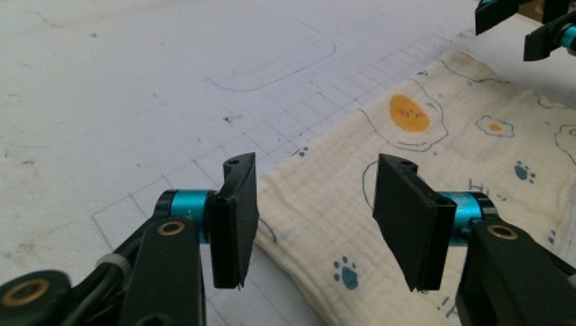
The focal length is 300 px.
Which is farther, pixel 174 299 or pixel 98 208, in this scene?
pixel 98 208

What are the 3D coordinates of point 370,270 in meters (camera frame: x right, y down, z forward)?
(0.042, 0.055, 0.151)

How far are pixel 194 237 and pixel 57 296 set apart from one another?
0.03 meters

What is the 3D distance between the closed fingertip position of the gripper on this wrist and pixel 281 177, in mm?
61

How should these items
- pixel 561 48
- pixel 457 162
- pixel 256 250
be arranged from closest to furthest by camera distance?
pixel 256 250, pixel 457 162, pixel 561 48

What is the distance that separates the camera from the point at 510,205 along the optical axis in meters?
0.19

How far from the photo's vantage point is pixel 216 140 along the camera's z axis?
19.3 centimetres

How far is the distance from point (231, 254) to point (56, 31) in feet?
0.94

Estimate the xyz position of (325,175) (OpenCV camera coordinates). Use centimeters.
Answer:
(2.3, 0.8, 18.4)

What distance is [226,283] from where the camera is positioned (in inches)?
2.96

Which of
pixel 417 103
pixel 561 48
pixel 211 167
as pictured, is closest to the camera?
pixel 211 167

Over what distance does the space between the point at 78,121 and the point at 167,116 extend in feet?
0.18

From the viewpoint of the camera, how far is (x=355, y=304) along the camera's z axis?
13.9 cm

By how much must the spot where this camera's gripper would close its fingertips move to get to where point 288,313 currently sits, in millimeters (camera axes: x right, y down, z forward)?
(-9, 60, 19)

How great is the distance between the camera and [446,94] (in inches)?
10.22

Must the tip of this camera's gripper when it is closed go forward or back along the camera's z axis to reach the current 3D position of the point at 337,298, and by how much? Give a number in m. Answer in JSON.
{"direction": "forward", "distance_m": 0.026}

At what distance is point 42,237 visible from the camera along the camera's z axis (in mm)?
138

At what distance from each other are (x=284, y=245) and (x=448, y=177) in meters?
0.13

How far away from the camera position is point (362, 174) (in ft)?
0.62

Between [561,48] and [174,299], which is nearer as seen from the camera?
[174,299]

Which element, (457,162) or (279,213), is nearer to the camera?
(279,213)

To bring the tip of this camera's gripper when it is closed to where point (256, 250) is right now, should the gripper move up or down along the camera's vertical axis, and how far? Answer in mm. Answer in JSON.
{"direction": "down", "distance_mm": 37}

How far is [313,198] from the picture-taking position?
0.17m

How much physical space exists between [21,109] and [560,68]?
521 mm

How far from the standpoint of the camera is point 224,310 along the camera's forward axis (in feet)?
0.42

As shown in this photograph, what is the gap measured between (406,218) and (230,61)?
0.716ft

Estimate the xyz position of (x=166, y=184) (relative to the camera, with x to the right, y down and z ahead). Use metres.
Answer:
(-0.069, 0.012, 0.166)
